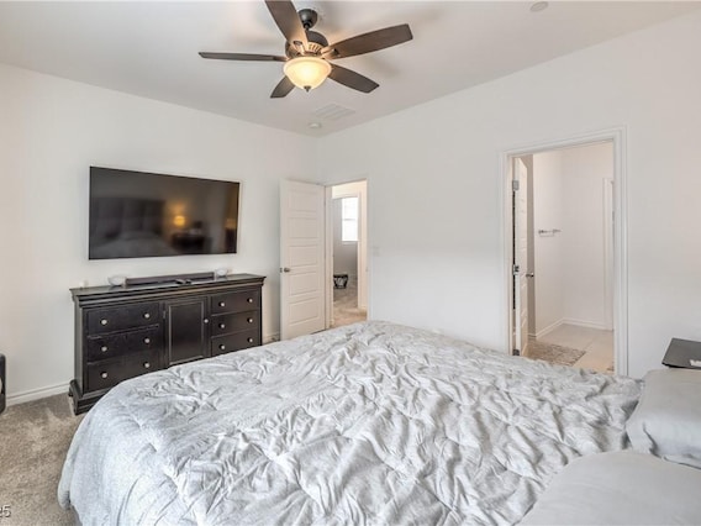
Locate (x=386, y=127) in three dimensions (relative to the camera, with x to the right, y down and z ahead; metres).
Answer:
(0.41, -1.55, 4.09)

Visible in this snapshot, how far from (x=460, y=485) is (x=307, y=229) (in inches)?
157

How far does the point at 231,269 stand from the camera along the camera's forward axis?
414cm

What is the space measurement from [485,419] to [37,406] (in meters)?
3.37

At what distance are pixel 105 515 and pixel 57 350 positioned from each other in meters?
2.61

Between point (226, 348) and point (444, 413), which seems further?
point (226, 348)

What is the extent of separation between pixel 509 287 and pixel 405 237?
1.20 meters

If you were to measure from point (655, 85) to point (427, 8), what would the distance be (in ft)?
5.39

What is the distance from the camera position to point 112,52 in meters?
2.57

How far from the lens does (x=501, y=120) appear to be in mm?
3215

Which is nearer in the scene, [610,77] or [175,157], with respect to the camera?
[610,77]

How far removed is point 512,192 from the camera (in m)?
3.29

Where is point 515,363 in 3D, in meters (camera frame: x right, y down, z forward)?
(0.84, 0.51, 1.85)

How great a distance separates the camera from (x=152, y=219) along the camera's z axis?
11.0ft

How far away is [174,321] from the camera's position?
10.4 feet

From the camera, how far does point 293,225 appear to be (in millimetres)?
4492

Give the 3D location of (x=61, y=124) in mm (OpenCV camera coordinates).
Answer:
(-2504, -1200, 2964)

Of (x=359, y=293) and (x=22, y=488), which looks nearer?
(x=22, y=488)

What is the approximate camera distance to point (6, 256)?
2736mm

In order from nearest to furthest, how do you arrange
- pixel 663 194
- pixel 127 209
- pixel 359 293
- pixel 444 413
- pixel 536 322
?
pixel 444 413, pixel 663 194, pixel 127 209, pixel 536 322, pixel 359 293

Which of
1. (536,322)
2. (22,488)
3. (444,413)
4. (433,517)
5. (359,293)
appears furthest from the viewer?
(359,293)

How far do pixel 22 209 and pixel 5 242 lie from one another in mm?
296

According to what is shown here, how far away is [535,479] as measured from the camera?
966 millimetres
